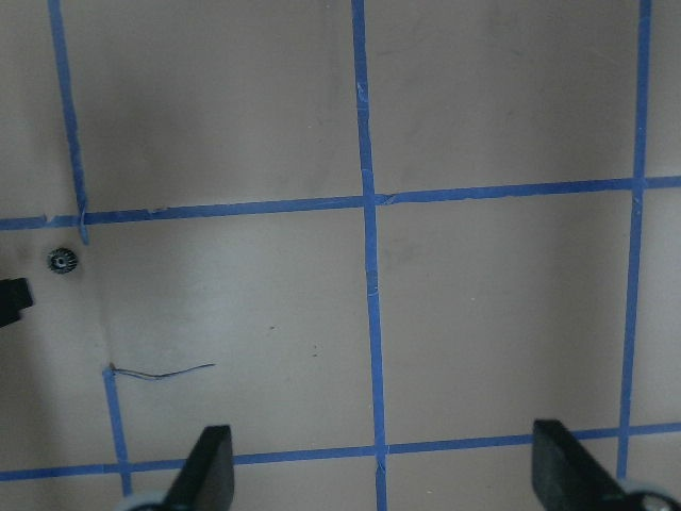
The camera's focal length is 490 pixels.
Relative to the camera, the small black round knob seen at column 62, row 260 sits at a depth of 43.1 centimeters.
